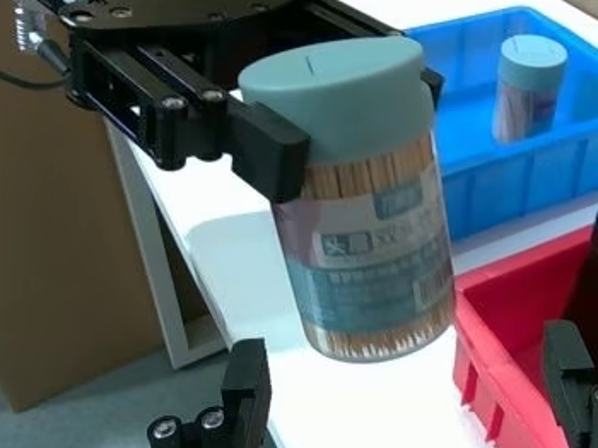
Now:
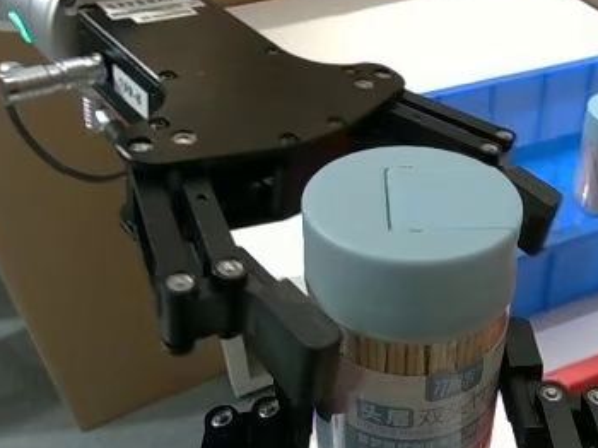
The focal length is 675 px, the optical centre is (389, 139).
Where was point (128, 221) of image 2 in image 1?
[79, 90]
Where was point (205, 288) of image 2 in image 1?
moved
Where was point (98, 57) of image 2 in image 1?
out of view
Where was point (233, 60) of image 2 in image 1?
out of view
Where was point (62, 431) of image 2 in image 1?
out of view
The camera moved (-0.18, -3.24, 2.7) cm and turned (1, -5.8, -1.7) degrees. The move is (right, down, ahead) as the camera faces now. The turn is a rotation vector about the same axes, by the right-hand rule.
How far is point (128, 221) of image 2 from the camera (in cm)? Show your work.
Match in image 1: (79, 90)
Lens distortion: small
Without the rotation = (79, 90) rotated by (-1, 5.8, 1.7) degrees = (160, 96)
Shift in y = 96 − 221 = -125 px
Pixels from centre = 96 − 139 = -43 px
Depth = (focal length × move down − pixels from centre × move ahead) ÷ shift = (675 × (-3.24) − (-43) × 2.7) ÷ (-125) = (-2187 − (-116.1)) ÷ (-125) = -2070.9 ÷ (-125) = 16.6 cm
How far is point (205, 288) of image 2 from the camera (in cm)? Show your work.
Match in image 1: it moved, so can't triangulate
Depth ≈ 12.9 cm
